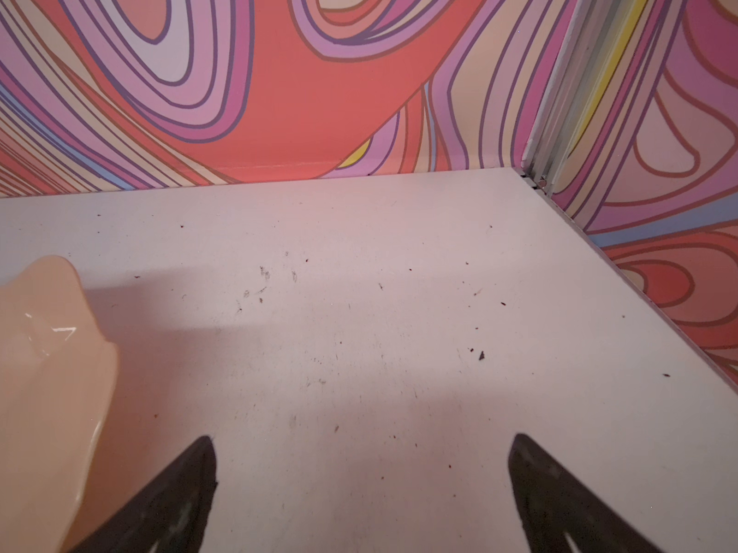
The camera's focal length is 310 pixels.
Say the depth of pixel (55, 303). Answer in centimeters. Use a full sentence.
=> From the lens, pixel (55, 303) is about 16.8 centimeters away.
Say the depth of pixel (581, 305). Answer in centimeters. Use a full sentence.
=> From the lens, pixel (581, 305) is about 24.6 centimeters away.
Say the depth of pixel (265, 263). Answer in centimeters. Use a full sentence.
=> From the lens, pixel (265, 263) is about 27.3 centimeters away.
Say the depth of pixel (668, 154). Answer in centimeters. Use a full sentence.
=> From the lens, pixel (668, 154) is about 28.9 centimeters away.
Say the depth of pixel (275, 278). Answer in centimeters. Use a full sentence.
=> From the lens, pixel (275, 278) is about 26.0 centimeters away.
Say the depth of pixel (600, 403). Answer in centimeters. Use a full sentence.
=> From the lens, pixel (600, 403) is about 19.2 centimeters away.
